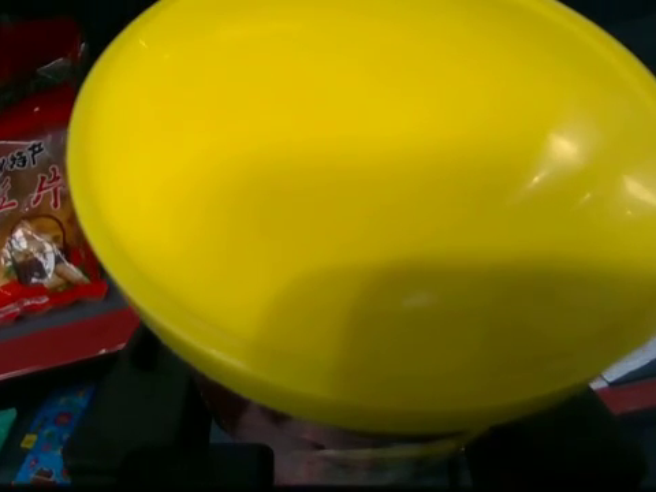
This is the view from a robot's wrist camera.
[INFO] the surface at 44,213 depth from viewpoint (millimetres): 436
[INFO] the surface at 52,142 to the surface at 104,350 dist (millimetres): 242
[INFO] lens-to-surface at 26,186 distance (millimetres): 449
[INFO] the surface at 63,77-the surface at 0,332 closer to camera: surface at 0,332
[INFO] the surface at 52,142 camera distance (millimetres): 471
[INFO] the surface at 3,192 camera depth (millimetres): 451
[INFO] sensor-to-surface at 104,350 distance (millimetres): 411
[INFO] the surface at 0,332 → the surface at 26,186 length (millimetres): 155
